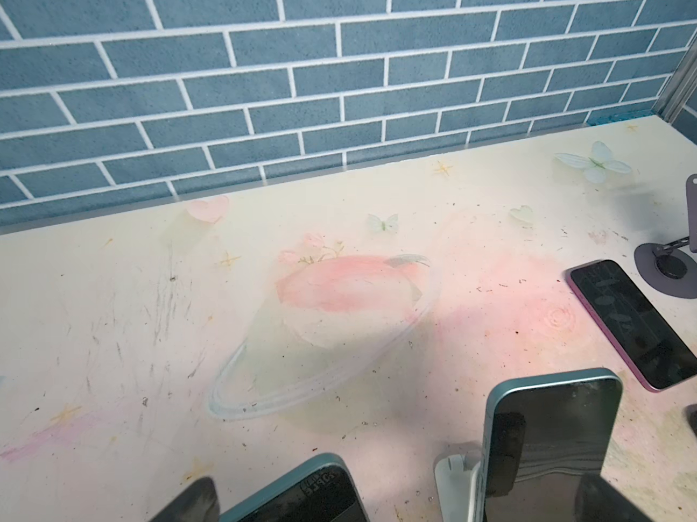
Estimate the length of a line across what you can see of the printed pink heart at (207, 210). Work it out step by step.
Real size ≈ 4.9 cm
Opposite edges: (190, 214), (228, 206)
Size in pixels = √((228 - 190)² + (214 - 206)²) = 39 px
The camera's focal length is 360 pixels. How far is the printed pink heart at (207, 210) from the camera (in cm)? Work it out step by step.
Depth = focal length × real size / size in pixels = 360 × 4.9 / 39 = 45.2 cm
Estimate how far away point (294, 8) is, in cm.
40.2
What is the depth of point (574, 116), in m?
0.661
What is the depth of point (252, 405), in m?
0.340
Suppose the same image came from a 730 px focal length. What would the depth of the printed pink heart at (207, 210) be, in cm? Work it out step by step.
Depth = focal length × real size / size in pixels = 730 × 4.9 / 39 = 91.7 cm
